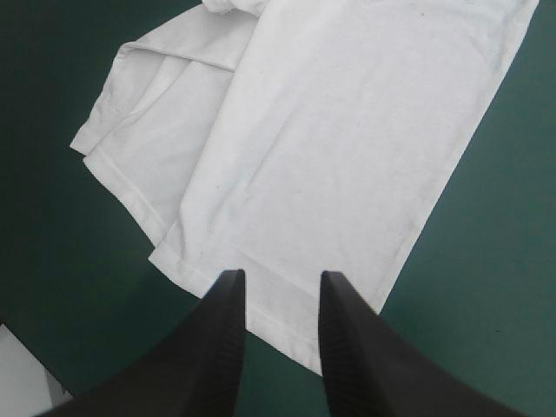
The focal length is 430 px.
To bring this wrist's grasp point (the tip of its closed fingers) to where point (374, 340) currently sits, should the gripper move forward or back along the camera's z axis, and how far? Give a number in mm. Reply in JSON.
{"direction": "back", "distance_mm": 39}

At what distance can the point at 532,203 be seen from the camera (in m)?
0.344

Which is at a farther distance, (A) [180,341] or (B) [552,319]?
(B) [552,319]

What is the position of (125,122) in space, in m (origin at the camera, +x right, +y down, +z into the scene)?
(-0.166, -0.072, 0.470)

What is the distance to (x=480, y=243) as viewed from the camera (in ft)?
1.136

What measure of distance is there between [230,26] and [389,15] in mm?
166

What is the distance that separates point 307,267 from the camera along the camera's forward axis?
14.65 inches

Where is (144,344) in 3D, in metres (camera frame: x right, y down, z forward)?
(-0.124, 0.146, 0.403)

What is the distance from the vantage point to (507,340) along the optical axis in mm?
326

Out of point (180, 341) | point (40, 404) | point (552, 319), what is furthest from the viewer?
point (40, 404)

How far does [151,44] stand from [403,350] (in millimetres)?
478

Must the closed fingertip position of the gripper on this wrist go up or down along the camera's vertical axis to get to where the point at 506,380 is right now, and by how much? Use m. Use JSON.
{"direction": "down", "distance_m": 0.111}

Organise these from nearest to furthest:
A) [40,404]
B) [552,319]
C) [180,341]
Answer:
[180,341]
[552,319]
[40,404]

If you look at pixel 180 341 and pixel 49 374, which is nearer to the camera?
pixel 180 341

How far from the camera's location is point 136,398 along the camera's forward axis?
0.205 ft

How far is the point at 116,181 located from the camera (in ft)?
1.489

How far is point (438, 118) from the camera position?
14.86 inches

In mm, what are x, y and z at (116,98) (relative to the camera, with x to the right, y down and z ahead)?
(-179, -100, 481)

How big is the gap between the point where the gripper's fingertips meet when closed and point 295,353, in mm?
255

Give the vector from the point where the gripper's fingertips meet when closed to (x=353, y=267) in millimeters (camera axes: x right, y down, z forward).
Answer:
(62, 35, 240)

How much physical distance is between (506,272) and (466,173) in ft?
0.276

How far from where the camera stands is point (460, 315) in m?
0.338

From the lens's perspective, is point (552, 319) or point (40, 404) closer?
point (552, 319)

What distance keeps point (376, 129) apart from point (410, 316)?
0.536 feet

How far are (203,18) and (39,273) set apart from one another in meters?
0.325

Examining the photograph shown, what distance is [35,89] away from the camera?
521 mm

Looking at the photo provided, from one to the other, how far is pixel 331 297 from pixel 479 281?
28.4 centimetres
